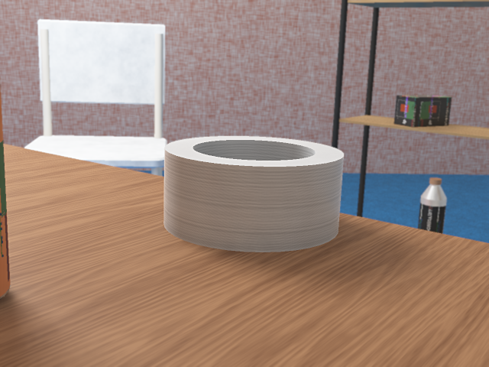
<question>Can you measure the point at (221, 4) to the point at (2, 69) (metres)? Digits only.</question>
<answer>1.358</answer>
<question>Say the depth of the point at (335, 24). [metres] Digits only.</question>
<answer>3.820</answer>
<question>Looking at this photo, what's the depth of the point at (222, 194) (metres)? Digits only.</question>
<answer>0.333</answer>
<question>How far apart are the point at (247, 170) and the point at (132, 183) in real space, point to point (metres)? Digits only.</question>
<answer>0.187</answer>
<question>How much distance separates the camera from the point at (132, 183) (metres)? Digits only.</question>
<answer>0.491</answer>
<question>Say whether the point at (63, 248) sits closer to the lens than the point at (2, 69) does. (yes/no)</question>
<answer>Yes</answer>
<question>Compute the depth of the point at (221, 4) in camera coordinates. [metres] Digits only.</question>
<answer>3.712</answer>
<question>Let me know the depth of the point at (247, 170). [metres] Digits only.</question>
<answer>0.328</answer>
